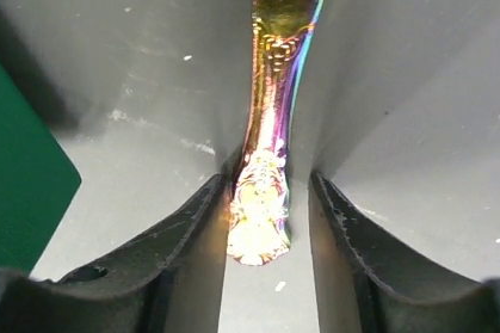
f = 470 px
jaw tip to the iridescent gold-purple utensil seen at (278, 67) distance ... 49 millimeters
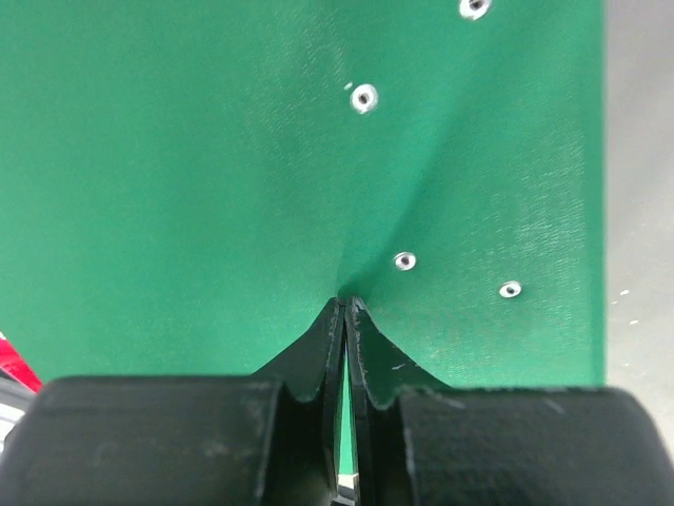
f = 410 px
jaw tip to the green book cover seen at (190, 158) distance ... 74 millimeters
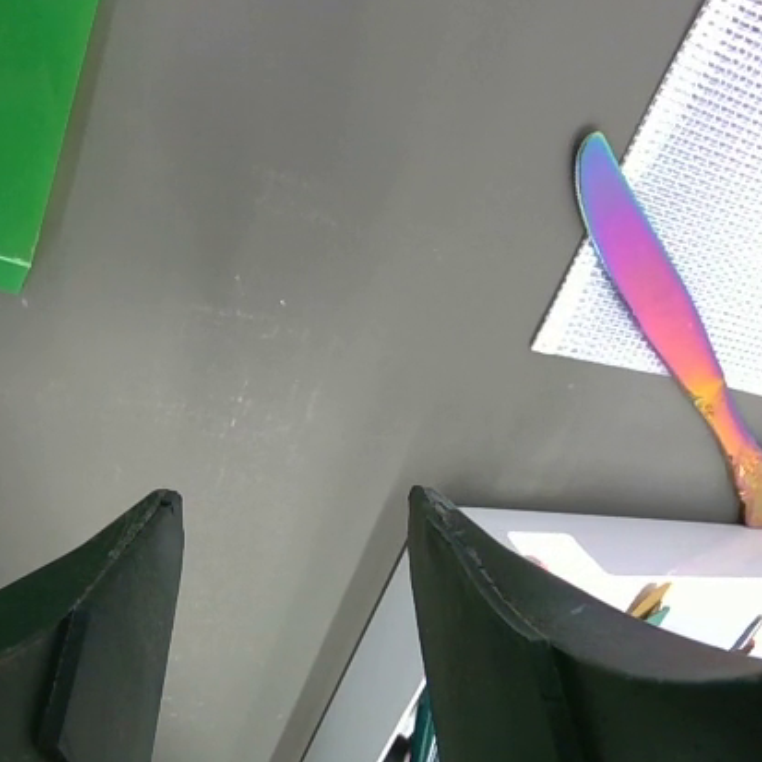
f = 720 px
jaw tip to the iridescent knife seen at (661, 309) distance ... 156 millimeters
